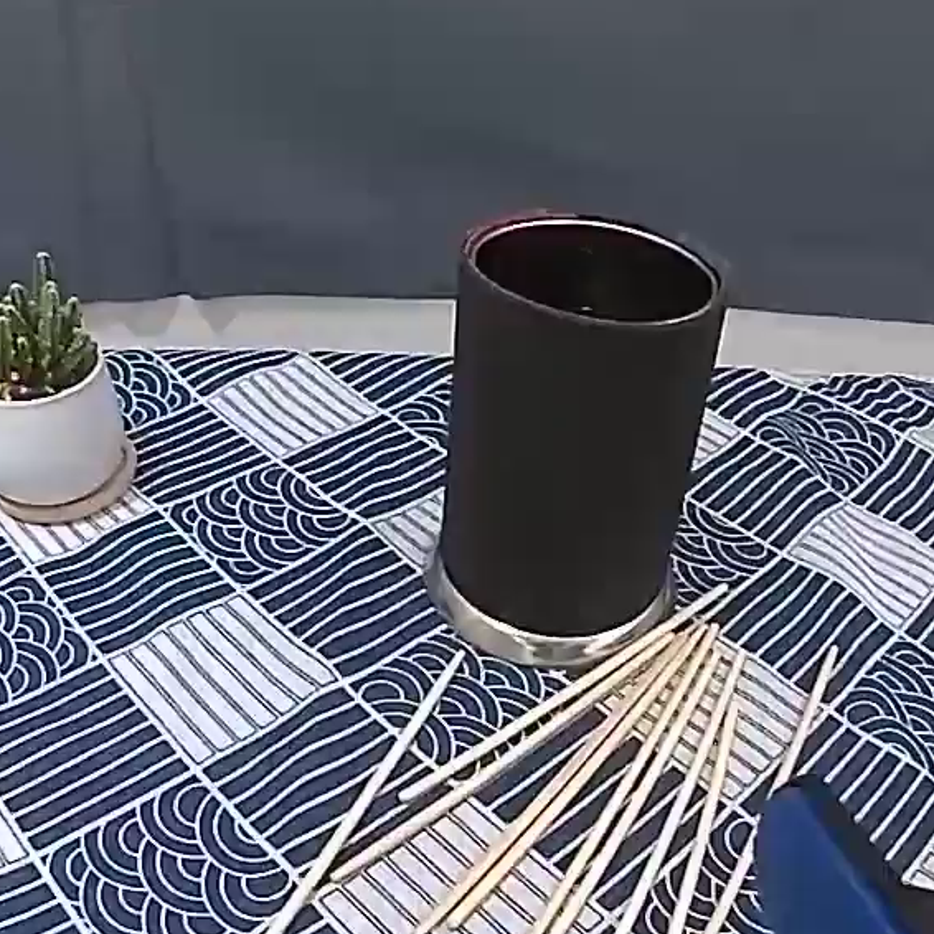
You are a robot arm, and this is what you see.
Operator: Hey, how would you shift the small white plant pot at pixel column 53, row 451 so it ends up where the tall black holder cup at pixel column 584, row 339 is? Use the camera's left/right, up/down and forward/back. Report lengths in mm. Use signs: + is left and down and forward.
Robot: (-228, -32, -142)
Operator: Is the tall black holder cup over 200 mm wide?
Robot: no
